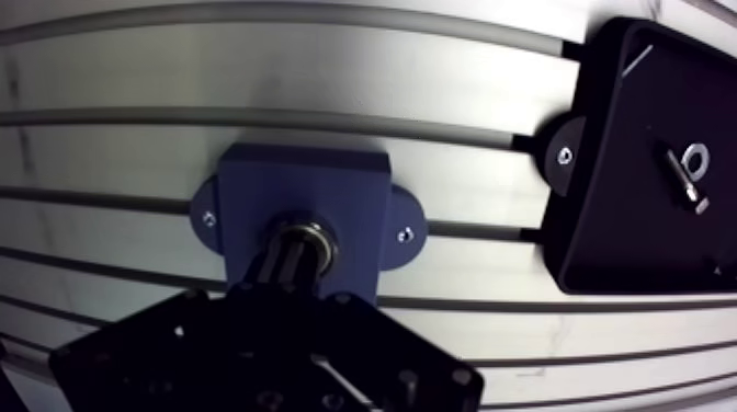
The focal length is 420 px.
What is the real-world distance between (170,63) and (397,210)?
13.0 centimetres

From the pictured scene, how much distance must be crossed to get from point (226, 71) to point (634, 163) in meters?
0.213

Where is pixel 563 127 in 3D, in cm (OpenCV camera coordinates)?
(9.3, -4.2, 17.7)

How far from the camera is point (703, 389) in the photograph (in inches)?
11.85

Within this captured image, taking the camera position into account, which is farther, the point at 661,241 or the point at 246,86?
the point at 661,241

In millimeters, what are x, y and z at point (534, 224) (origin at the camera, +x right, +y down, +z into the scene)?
(91, 4, 211)

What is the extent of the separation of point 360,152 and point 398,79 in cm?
3.8

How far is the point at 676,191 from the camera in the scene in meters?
0.194

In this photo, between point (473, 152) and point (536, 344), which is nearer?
point (473, 152)

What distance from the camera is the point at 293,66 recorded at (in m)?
0.176

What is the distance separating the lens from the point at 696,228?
210mm

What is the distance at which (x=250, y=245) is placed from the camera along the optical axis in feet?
0.623

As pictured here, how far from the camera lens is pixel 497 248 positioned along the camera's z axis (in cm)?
21.9

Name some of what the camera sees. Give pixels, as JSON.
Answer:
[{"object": "black tray", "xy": [614, 133]}]

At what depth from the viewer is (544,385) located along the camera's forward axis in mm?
275

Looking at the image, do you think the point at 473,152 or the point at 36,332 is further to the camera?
the point at 36,332

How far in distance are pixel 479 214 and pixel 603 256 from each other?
3.42 inches

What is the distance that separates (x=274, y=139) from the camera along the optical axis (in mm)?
192
